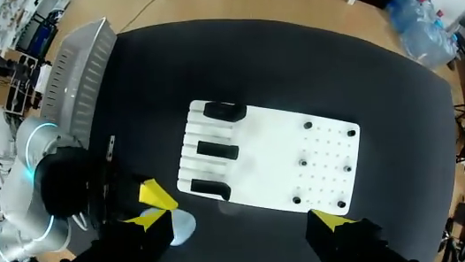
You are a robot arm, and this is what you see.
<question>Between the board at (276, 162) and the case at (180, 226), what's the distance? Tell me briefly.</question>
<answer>About 17.9 cm, straight-line.</answer>
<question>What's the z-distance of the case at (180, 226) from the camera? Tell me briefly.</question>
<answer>It's about 15.0 cm away.</answer>
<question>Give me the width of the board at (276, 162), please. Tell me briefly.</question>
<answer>I'd put it at 15.6 cm.</answer>
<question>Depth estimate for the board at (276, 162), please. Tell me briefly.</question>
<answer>I'd estimate 28.8 cm.</answer>
